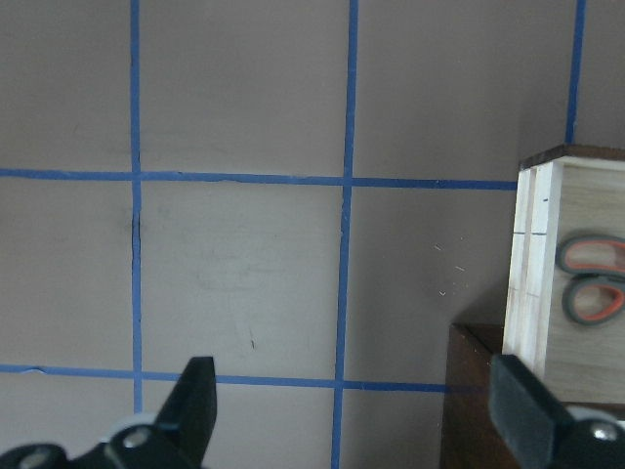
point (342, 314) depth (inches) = 21
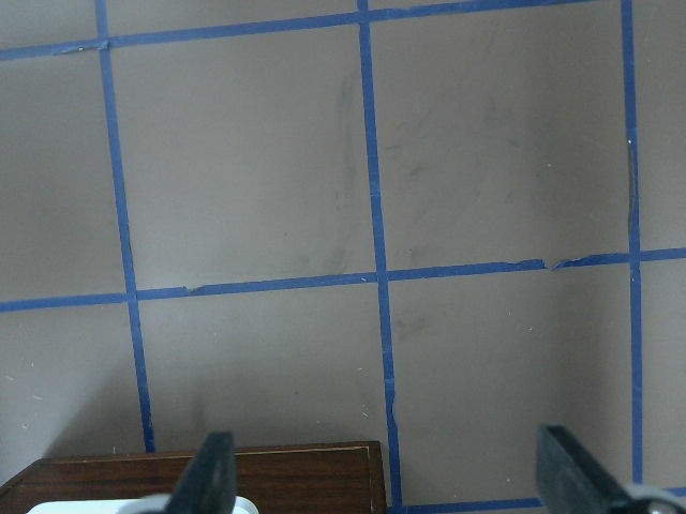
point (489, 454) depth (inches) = 19
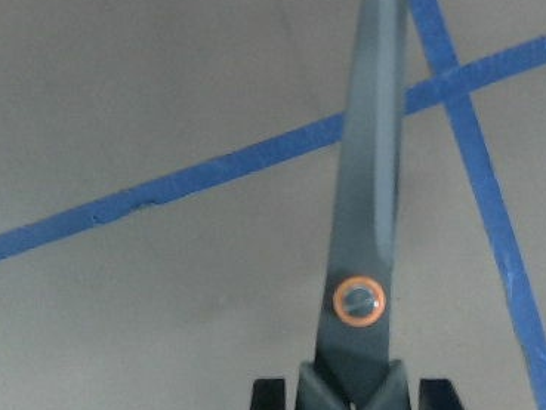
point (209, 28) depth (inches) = 10
